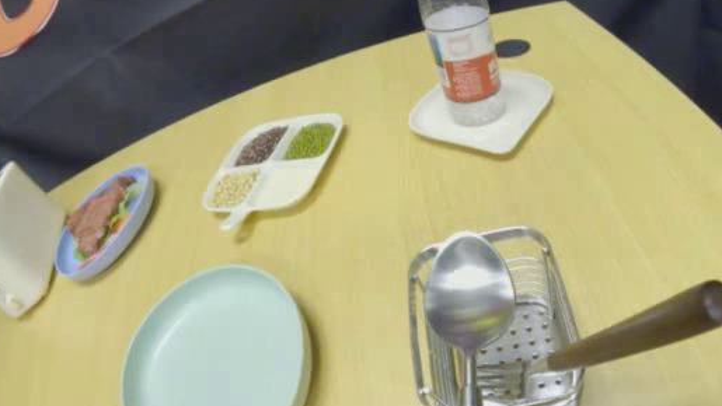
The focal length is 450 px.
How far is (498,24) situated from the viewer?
0.649m

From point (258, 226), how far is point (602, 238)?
33.6 centimetres

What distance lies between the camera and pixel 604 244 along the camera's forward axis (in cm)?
29.9

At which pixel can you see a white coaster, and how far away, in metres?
[485, 116], 0.436 metres

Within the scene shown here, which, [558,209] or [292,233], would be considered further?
[292,233]

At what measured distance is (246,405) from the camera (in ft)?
1.027

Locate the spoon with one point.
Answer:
[467,297]

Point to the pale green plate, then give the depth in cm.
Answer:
[219,370], 34.9 cm

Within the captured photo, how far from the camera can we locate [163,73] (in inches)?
32.70

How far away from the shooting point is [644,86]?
0.416 m

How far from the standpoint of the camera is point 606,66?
18.36 inches

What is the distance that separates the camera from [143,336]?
377mm

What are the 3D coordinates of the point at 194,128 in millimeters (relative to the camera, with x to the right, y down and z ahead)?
(-300, -150, 746)

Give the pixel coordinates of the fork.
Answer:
[627,331]

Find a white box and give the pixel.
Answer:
[4,235]

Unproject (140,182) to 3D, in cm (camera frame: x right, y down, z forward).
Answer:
(-33.9, -4.0, 62.3)

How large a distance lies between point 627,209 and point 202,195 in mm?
491

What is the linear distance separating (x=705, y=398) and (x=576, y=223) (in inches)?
7.29

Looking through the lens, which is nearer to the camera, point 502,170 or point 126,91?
point 502,170

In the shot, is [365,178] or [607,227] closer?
[607,227]

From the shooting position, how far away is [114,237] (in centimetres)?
51.8

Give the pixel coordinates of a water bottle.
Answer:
(460, 28)

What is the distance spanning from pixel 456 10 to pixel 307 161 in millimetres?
243
